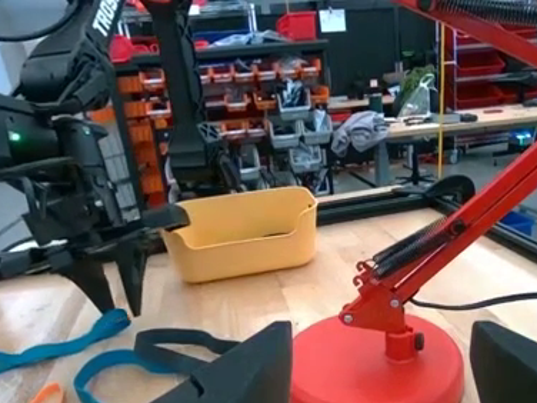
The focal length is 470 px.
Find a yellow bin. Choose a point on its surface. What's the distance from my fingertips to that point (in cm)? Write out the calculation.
Where the fingertips would meet: at (379, 338), depth: about 10.9 cm
Yellow bin: at (210, 252), depth: about 56.7 cm
Ahead = object depth - fingertip depth = 56.7 - 10.9 = 45.8 cm
Right of the fingertips: about -16.2 cm
Down from the fingertips: about -2.7 cm
Straight-line distance = sqrt(ahead^2 + right^2 + down^2) = sqrt(45.8^2 + (-16.2)^2 + (-2.7)^2) = 48.7 cm
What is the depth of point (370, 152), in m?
2.55
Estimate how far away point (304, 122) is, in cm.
219.3
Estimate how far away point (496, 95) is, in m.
4.14
